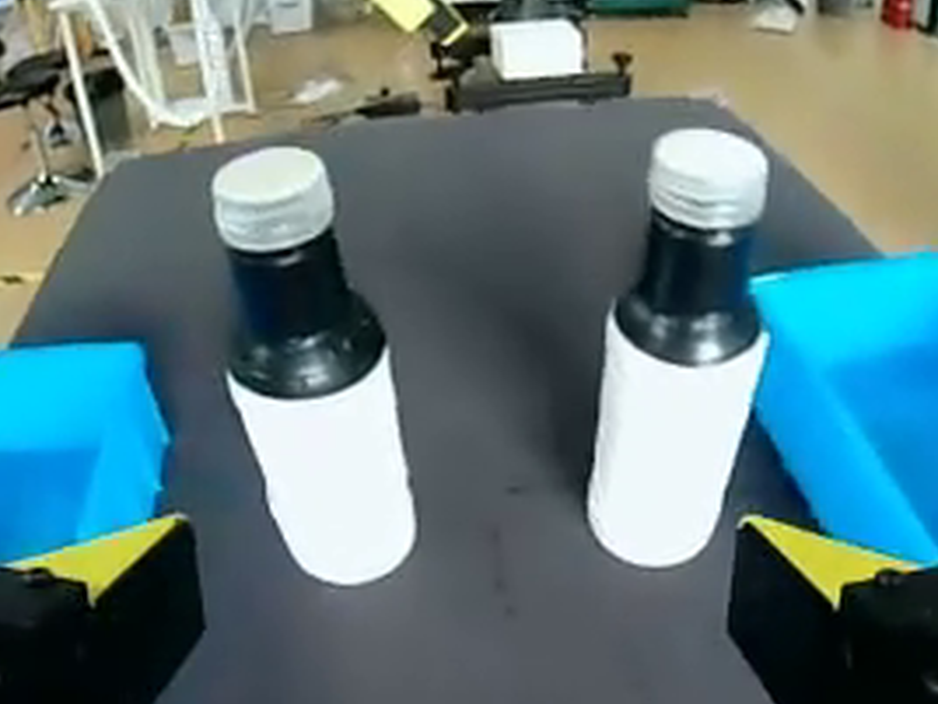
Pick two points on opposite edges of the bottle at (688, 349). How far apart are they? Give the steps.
Actual size: about 5.9 cm
Opposite edges: (608, 341), (762, 357)
Apparent size = sqrt((762 - 608)^2 + (357 - 341)^2) = 155 px
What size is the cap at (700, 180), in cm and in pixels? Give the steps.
Actual size: about 4.1 cm
Opposite edges: (649, 180), (768, 180)
Apparent size = 768 - 649 = 119 px
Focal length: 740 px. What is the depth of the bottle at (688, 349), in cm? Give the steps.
Depth = focal length * actual size / apparent size = 740 * 5.9 / 155 = 28.2 cm
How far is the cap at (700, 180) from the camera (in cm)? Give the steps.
Depth = focal length * actual size / apparent size = 740 * 4.1 / 119 = 25.5 cm
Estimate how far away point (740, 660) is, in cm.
28.3
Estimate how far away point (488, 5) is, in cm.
327.8
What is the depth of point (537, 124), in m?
0.75
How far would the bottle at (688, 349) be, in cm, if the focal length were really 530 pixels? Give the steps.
Depth = focal length * actual size / apparent size = 530 * 5.9 / 155 = 20.2 cm
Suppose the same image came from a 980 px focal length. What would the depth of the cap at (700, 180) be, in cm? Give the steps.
Depth = focal length * actual size / apparent size = 980 * 4.1 / 119 = 33.8 cm
